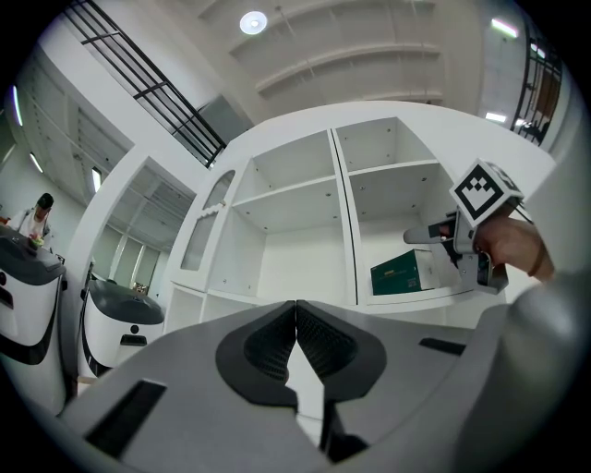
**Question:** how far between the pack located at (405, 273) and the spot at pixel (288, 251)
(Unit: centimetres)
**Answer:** 43.3 centimetres

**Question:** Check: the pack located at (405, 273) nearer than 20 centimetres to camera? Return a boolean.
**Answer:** false

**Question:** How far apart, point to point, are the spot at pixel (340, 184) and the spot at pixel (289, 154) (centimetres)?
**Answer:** 39.9 centimetres

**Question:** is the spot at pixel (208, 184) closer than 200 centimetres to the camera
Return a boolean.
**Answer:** true

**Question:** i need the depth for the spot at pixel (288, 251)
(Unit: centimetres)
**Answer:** 58.8 centimetres

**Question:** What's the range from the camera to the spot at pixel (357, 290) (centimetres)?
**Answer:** 21.4 centimetres

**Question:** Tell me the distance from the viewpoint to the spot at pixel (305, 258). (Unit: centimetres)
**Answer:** 54.3 centimetres

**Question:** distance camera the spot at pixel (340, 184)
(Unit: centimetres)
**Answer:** 33.0 centimetres

